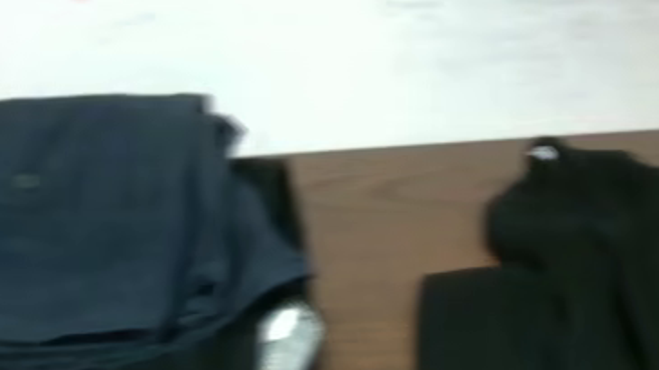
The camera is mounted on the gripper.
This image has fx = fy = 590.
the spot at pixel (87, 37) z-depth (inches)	22
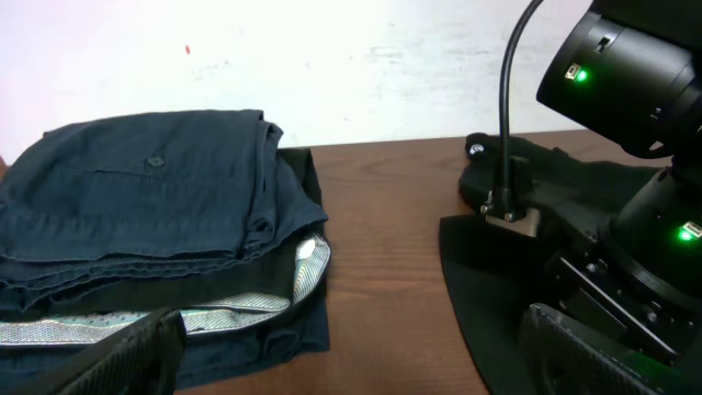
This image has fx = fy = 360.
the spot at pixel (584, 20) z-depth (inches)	6
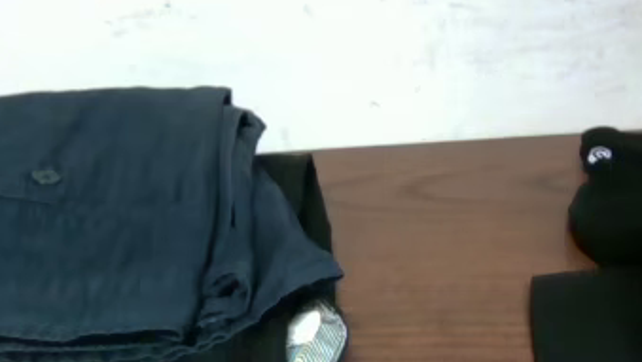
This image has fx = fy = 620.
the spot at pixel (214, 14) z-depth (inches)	22
